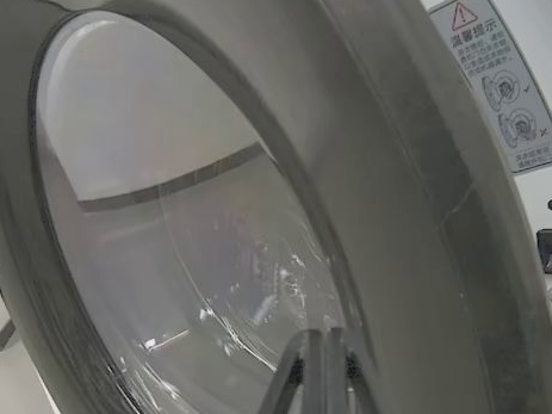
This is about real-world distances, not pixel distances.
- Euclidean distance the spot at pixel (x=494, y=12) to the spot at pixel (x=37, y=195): 0.323 m
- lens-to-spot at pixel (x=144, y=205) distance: 0.418 m
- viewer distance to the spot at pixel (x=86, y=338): 0.449 m
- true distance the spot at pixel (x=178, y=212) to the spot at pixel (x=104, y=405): 0.165 m
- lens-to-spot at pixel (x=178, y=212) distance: 0.414 m
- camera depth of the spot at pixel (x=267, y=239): 0.377 m
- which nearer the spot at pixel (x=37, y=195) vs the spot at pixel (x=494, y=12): the spot at pixel (x=494, y=12)
